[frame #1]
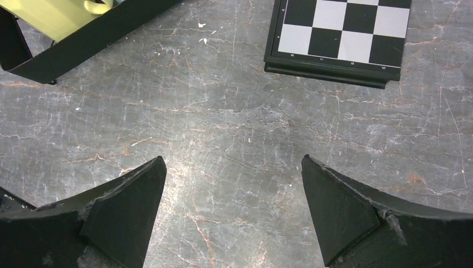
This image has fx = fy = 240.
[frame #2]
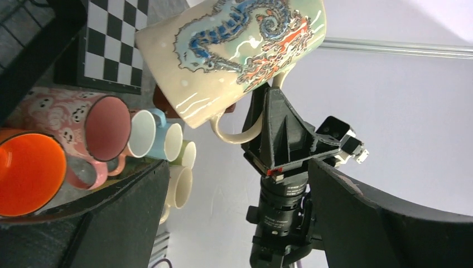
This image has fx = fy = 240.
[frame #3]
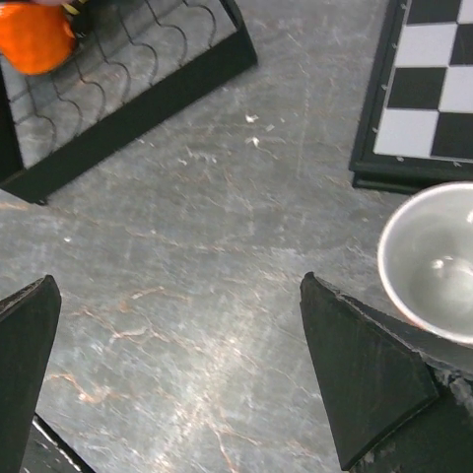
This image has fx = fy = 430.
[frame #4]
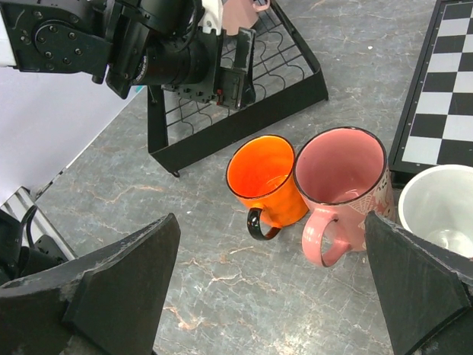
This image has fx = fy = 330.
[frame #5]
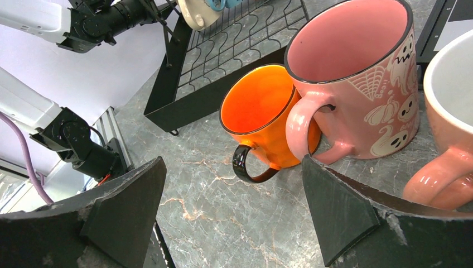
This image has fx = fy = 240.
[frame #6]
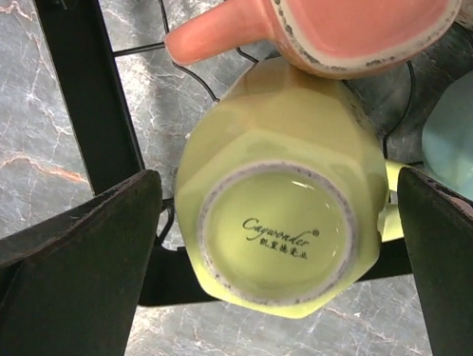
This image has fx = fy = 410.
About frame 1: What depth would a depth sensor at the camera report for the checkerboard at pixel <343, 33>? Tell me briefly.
Roughly 287 mm from the viewpoint.

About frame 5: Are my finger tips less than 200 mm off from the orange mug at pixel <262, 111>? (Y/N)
Y

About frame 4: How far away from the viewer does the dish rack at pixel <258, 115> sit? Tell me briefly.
Roughly 486 mm.

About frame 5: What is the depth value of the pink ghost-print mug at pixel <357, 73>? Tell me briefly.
148 mm or so.

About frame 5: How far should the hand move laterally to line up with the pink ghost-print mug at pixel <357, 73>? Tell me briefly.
77 mm to the right, more or less.

